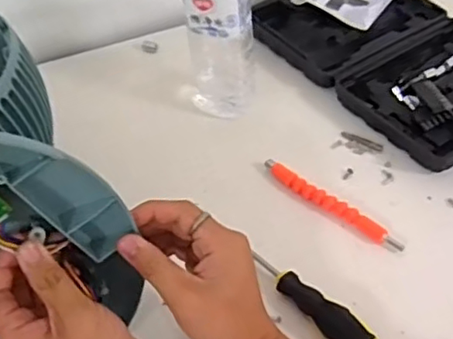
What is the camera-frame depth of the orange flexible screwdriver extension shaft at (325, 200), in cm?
61.4
